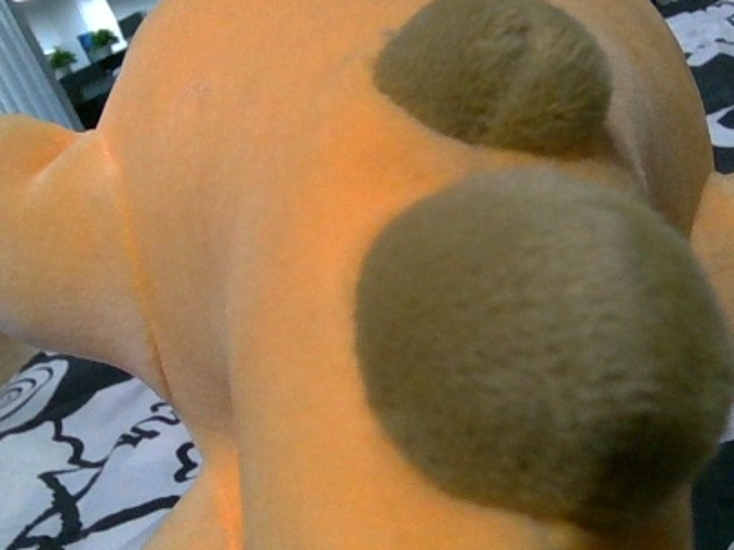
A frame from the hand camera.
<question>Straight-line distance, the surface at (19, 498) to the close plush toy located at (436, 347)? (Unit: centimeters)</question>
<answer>Somewhere around 56.0 centimeters.</answer>
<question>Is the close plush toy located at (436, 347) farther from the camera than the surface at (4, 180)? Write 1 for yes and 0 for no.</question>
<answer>0</answer>
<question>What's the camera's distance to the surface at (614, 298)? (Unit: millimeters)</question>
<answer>Looks like 49 millimeters.</answer>
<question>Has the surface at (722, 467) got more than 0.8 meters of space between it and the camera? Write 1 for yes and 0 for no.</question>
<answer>0</answer>
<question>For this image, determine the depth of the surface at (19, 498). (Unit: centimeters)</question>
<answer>Estimated at 52.0 centimeters.</answer>
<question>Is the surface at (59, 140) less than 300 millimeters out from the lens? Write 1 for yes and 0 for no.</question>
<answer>1</answer>
